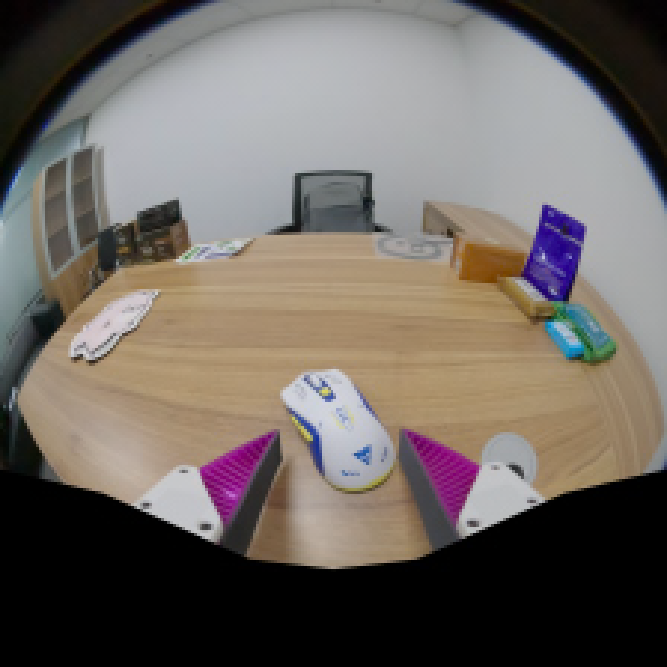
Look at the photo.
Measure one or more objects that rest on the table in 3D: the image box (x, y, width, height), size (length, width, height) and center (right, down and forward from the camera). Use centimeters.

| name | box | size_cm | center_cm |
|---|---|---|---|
| white computer mouse | [280, 369, 116, 122] | [11.0, 5.9, 3.6] | [0.3, 7.7, 20.1] |

